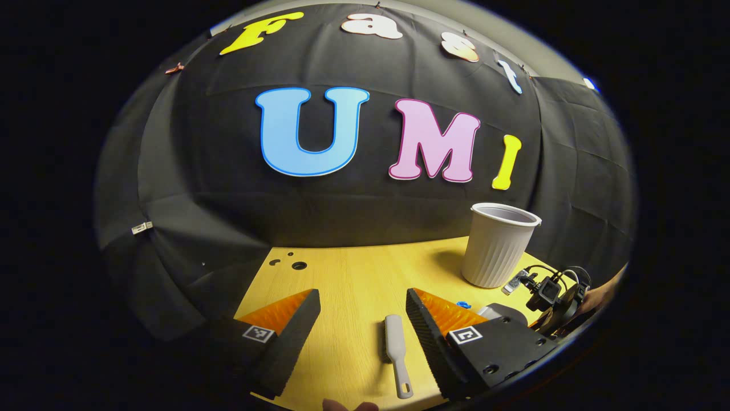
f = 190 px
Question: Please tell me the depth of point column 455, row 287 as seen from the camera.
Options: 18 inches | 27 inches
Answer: 18 inches

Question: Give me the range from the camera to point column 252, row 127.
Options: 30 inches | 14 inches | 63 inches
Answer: 14 inches

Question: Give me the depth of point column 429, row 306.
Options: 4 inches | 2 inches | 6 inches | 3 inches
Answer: 4 inches

